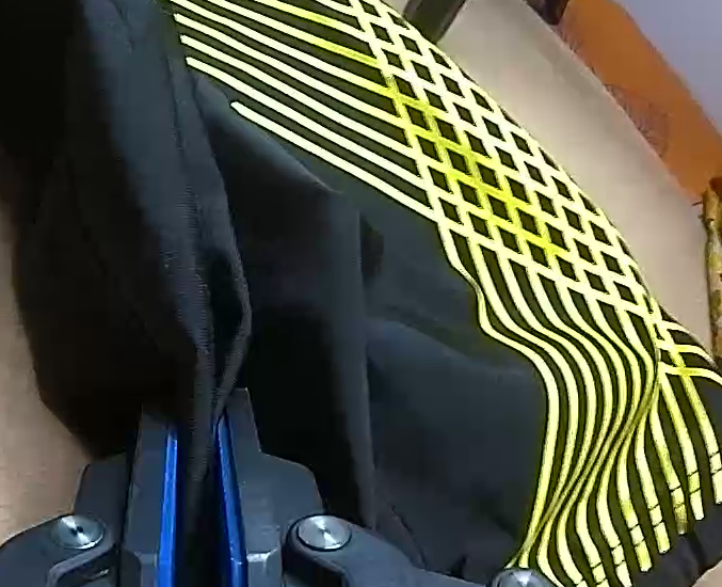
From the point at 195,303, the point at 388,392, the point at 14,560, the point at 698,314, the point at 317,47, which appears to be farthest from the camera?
the point at 698,314

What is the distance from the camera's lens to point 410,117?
0.607 ft

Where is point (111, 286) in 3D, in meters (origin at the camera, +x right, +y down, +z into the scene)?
(-0.045, -0.001, 0.113)

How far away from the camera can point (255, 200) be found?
0.436 feet

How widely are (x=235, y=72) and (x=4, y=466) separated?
0.382ft

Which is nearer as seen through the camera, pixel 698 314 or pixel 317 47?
pixel 317 47

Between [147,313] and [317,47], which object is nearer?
[147,313]

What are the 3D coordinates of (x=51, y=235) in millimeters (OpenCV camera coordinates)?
(-62, -11, 123)

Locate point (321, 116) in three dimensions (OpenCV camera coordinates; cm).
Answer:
(-1.0, -4.7, 17.4)

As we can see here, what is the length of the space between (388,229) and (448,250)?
1.8 cm

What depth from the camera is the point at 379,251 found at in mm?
161

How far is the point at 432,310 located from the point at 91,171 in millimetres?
88

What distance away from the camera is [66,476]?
12.5 centimetres

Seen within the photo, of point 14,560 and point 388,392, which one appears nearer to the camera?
point 14,560

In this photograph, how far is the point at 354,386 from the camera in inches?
4.89

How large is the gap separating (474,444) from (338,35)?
0.120 metres

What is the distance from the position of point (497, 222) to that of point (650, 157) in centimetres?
10.9

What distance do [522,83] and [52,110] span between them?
0.167 m

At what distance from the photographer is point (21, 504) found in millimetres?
118

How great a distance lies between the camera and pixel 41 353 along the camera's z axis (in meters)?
0.129

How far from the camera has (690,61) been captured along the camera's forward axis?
0.287m

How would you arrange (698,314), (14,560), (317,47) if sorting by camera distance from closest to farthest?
(14,560) → (317,47) → (698,314)

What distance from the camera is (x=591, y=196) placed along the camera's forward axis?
0.729 ft
